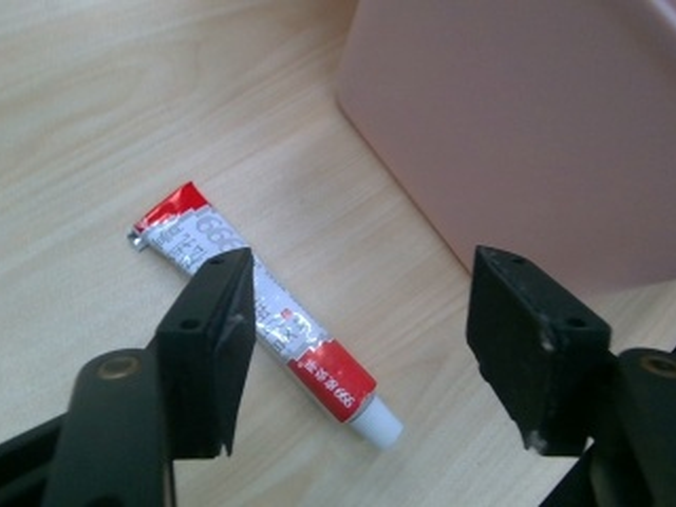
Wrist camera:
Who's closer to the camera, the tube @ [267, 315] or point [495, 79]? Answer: point [495, 79]
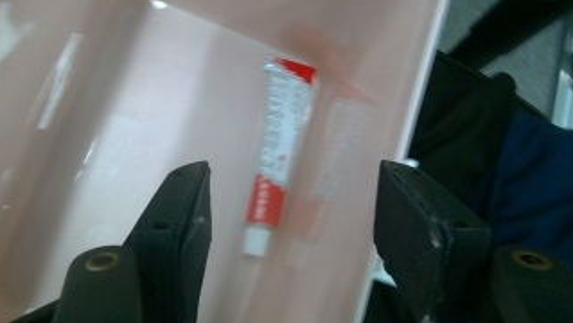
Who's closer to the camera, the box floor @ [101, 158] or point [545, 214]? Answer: box floor @ [101, 158]
